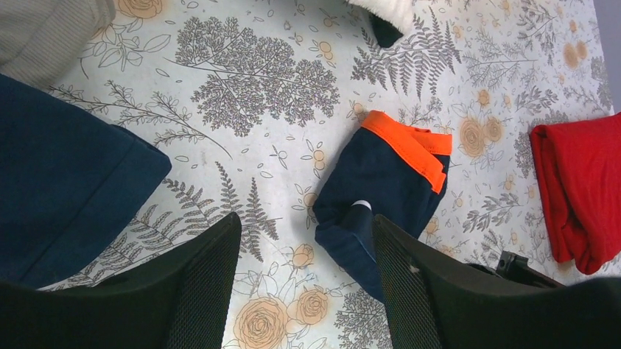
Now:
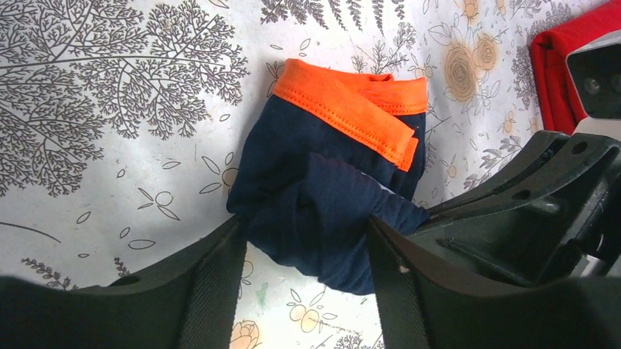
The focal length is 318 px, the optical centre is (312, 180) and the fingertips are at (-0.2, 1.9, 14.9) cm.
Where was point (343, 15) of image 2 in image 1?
[397, 85]
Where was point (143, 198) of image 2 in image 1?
[273, 150]
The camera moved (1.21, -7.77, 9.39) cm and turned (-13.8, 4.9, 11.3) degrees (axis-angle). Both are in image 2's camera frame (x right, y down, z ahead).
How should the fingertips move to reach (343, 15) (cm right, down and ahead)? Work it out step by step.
In image 1: (397, 85)
Lens distortion: small
With the camera's turn undone = (397, 85) rotated by (13.8, -4.9, -11.3) degrees = (346, -18)
Parallax in y = -18 - 15 = -33 px
Pixels from centre = -18 - 180 = -198 px
Depth = (focal length * move down - pixels from centre * move ahead) / parallax = (318 * (-7.77) - (-198) * 9.39) / (-33) = (-2470.86 - (-1859.22)) / (-33) = -611.64 / (-33) = 18.5 cm
Right of the camera = (x - centre x) * depth / focal length = (343 - 312) * 18.5 / 318 = 1.8 cm
Down from the camera = (y - centre y) * depth / focal length = (15 - 180) * 18.5 / 318 = -9.6 cm
Offset = (right, down, depth) - fingertips = (1.8, -9.6, 18.5) - (-0.2, 1.9, 14.9) = (2.0, -11.5, 3.6) cm
Between the fingers? no
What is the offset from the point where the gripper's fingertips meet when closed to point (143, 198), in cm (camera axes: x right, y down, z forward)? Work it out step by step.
In image 1: (273, 150)
Lens distortion: small
With the camera's turn undone = (273, 150) rotated by (13.8, -4.9, -11.3) degrees = (229, 81)
Parallax in y = 81 - 198 = -117 px
Pixels from centre = 81 - 180 = -99 px
Depth = (focal length * move down - pixels from centre * move ahead) / parallax = (318 * (-7.77) - (-99) * 9.39) / (-117) = (-2470.86 - (-929.61)) / (-117) = -1541.25 / (-117) = 13.2 cm
Right of the camera = (x - centre x) * depth / focal length = (143 - 312) * 13.2 / 318 = -7.0 cm
Down from the camera = (y - centre y) * depth / focal length = (198 - 180) * 13.2 / 318 = 0.7 cm
Offset = (right, down, depth) - fingertips = (-7.0, 0.7, 13.2) - (-0.2, 1.9, 14.9) = (-6.8, -1.2, -1.7) cm
Between the fingers? no
